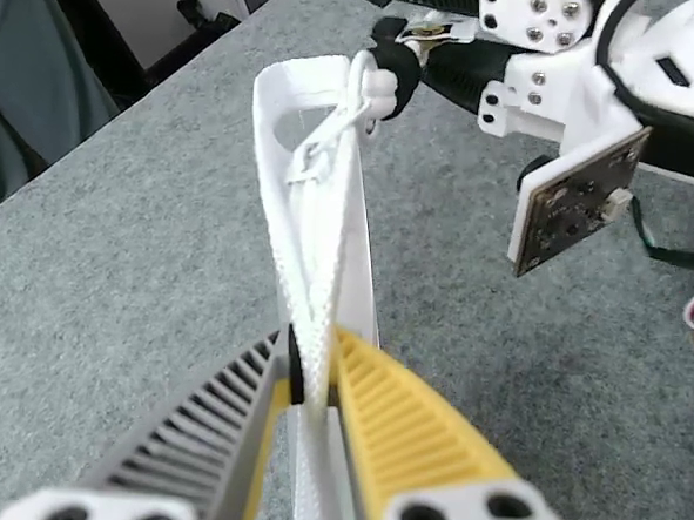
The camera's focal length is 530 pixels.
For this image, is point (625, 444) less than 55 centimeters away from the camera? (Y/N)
Y.
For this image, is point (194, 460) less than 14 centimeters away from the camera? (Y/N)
Y.
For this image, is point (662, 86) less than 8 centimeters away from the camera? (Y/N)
N.
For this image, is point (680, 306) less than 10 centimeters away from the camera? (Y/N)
N.
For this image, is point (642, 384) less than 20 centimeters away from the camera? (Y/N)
N.
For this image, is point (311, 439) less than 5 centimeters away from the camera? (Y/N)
N.
